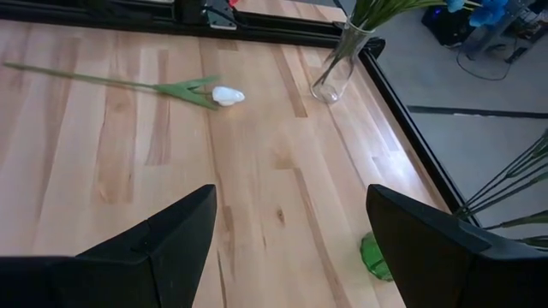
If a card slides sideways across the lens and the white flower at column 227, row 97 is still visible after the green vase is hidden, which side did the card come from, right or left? Right.
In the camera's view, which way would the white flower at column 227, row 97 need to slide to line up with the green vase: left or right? Right.
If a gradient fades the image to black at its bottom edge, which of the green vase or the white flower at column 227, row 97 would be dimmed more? The green vase.
